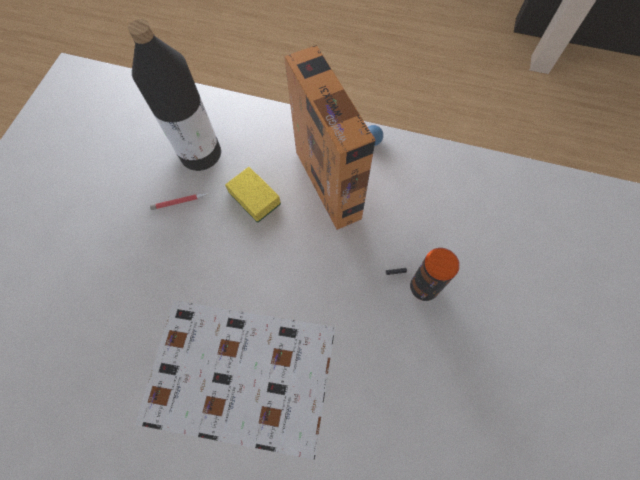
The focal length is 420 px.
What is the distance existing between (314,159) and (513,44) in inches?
69.88

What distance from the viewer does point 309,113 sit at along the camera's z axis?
637 mm

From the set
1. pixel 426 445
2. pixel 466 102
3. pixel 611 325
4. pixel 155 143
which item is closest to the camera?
pixel 426 445

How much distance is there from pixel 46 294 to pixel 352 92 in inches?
60.34

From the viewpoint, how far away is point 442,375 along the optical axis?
2.301 feet

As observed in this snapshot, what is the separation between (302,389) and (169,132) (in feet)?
1.659

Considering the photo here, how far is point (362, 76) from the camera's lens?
195.4 cm

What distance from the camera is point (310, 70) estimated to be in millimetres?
627

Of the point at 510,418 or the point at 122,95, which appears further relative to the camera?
the point at 122,95

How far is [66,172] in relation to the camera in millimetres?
869

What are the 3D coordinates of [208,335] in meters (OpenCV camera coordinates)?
(-0.195, 0.167, 0.734)

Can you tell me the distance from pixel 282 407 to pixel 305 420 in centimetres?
4.3

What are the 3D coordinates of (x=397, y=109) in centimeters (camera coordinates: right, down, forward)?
(34.7, -58.5, 187.7)

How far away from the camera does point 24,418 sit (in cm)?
68.8

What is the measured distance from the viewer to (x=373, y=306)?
2.455ft

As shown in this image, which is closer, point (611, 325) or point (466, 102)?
point (611, 325)

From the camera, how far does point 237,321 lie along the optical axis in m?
0.742
